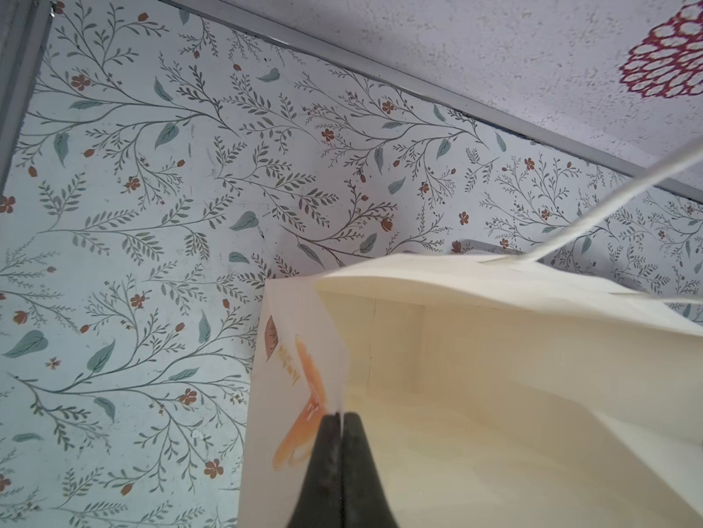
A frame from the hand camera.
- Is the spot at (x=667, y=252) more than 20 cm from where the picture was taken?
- Yes.
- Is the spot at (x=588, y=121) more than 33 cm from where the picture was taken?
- Yes.
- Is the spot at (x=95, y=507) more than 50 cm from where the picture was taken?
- No.
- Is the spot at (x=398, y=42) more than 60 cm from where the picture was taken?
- No.
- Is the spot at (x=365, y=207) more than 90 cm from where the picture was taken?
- No.
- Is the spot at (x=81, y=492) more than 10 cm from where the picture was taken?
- Yes.
